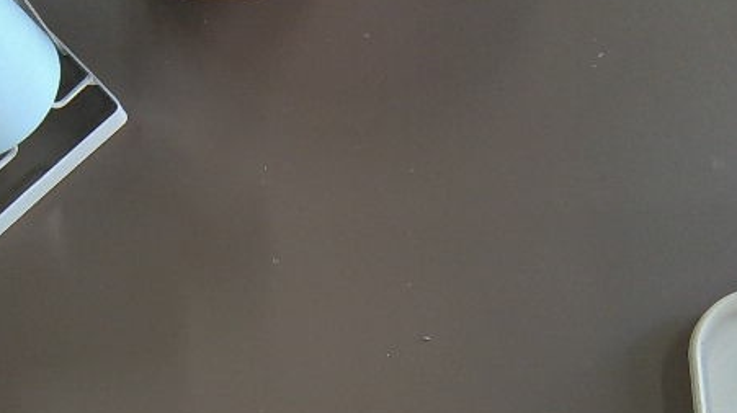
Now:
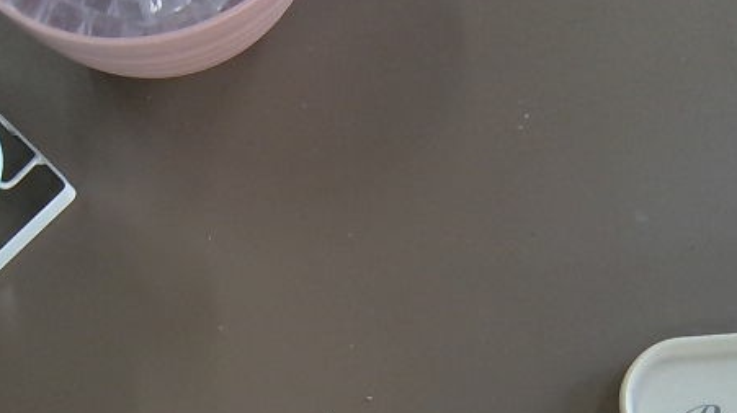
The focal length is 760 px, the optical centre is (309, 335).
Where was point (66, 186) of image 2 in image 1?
[117, 109]
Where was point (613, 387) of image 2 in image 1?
[683, 338]
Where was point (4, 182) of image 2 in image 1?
[56, 100]
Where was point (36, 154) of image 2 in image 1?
[89, 74]
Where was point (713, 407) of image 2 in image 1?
out of view
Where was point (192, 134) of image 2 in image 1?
[249, 59]
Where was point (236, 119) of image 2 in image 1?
[296, 45]
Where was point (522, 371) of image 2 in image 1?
[586, 317]
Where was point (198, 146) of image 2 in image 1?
[256, 71]
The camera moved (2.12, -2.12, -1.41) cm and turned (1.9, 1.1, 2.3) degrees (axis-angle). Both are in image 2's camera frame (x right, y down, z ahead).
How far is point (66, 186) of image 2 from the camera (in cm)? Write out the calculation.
Match in image 1: (117, 109)
Lens distortion: small
With the camera's turn undone = (117, 109) rotated by (-1.9, -1.1, -2.3) degrees = (95, 143)
Disparity in y = 143 - 186 = -43 px
Pixels from centre = 143 - 335 = -192 px
Depth = (focal length * move down - pixels from centre * move ahead) / disparity = (760 * (-2.12) - (-192) * (-1.41)) / (-43) = (-1611.2 - 270.72) / (-43) = -1881.92 / (-43) = 43.8 cm
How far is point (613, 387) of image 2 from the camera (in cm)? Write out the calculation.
Match in image 1: (683, 338)
Lens distortion: small
With the camera's turn undone = (683, 338) rotated by (-1.9, -1.1, -2.3) degrees = (665, 348)
Disparity in x = 665 - 613 = 52 px
Pixels from centre = 665 - 309 = 356 px
Depth = (focal length * move right - pixels from centre * move ahead) / disparity = (760 * 2.12 - 356 * (-1.41)) / 52 = (1611.2 - (-501.96)) / 52 = 2113.16 / 52 = 40.6 cm
